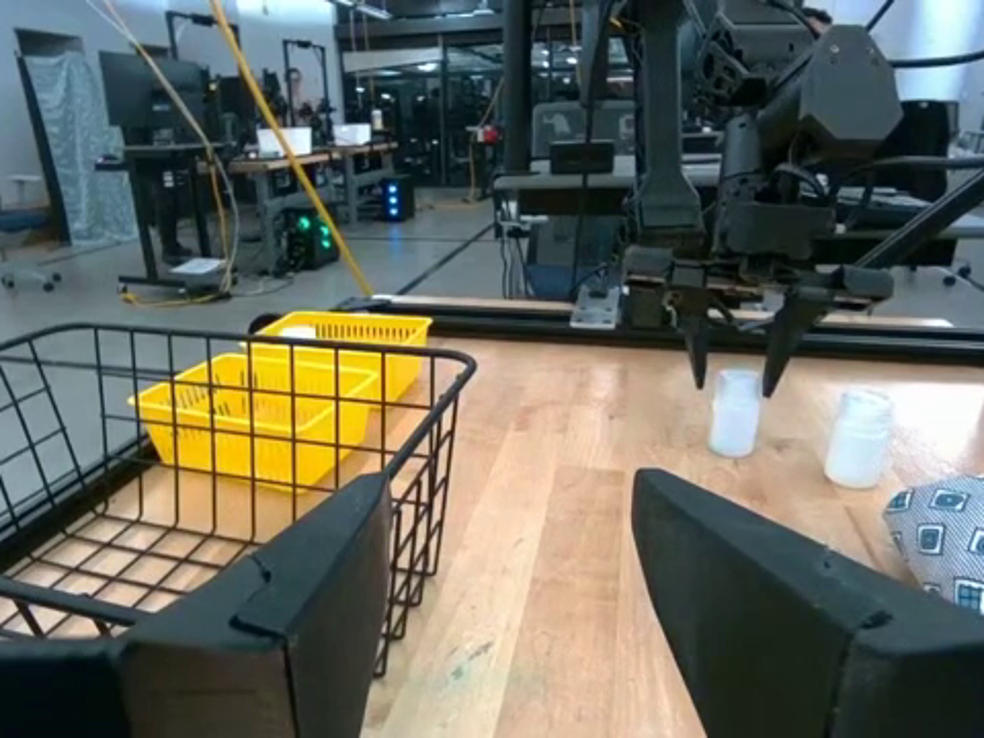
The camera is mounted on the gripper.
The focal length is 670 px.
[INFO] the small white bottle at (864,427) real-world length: 7.0 cm
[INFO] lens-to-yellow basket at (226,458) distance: 47.9 cm
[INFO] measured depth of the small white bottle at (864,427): 44.6 cm
